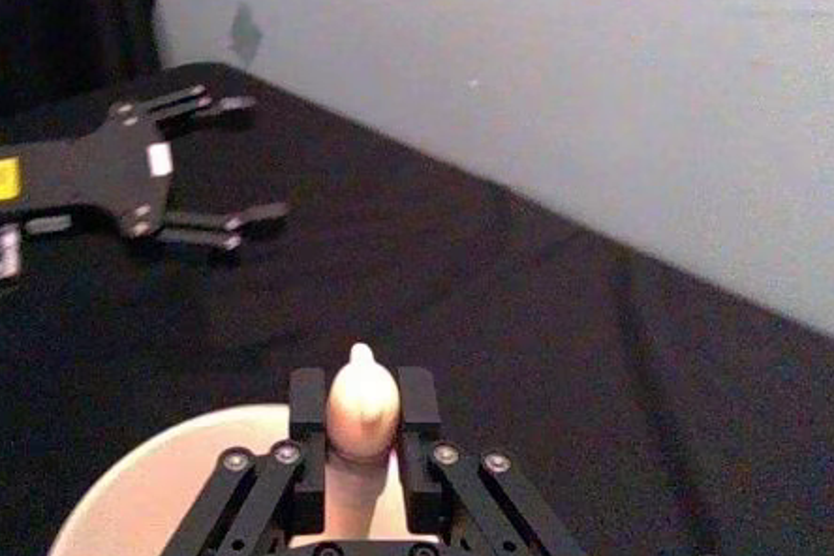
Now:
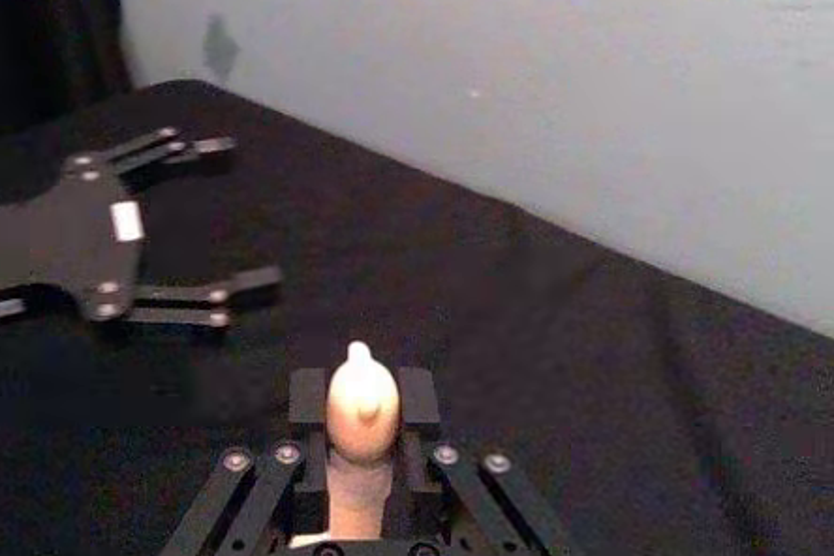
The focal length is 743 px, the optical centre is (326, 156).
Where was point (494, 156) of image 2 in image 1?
[489, 141]
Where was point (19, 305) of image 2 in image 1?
[68, 221]
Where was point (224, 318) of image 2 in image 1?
[238, 241]
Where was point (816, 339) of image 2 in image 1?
[758, 310]
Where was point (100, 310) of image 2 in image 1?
[134, 229]
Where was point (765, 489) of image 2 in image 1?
[694, 424]
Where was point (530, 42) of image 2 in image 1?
[525, 37]
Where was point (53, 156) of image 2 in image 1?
[86, 124]
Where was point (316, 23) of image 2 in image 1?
[335, 14]
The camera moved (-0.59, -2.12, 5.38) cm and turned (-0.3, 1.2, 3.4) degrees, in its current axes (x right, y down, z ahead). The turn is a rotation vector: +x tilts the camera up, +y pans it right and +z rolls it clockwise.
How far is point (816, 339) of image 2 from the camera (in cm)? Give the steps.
Same point in image 1: (758, 310)
Lens distortion: small
Corrected for the turn = (758, 310) rotated by (0.3, -1.2, -3.4) degrees = (745, 279)
Disparity in x = 745 - 816 = -71 px
Pixels from centre = 745 - 326 = 419 px
Depth = (focal length · move right - pixels from centre · move ahead) / disparity = (743 · (-0.59) - 419 · 5.38) / (-71) = (-438.37 - 2254.22) / (-71) = -2692.59 / (-71) = 37.9 cm
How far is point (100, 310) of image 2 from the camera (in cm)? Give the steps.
Same point in image 1: (134, 229)
Lens distortion: small
Corrected for the turn = (134, 229) rotated by (0.3, -1.2, -3.4) degrees = (122, 237)
Disparity in y = 237 - 310 = -73 px
Pixels from centre = 237 - 156 = 81 px
Depth = (focal length · move down - pixels from centre · move ahead) / disparity = (743 · (-2.12) - 81 · 5.38) / (-73) = (-1575.16 - 435.78) / (-73) = -2010.94 / (-73) = 27.5 cm
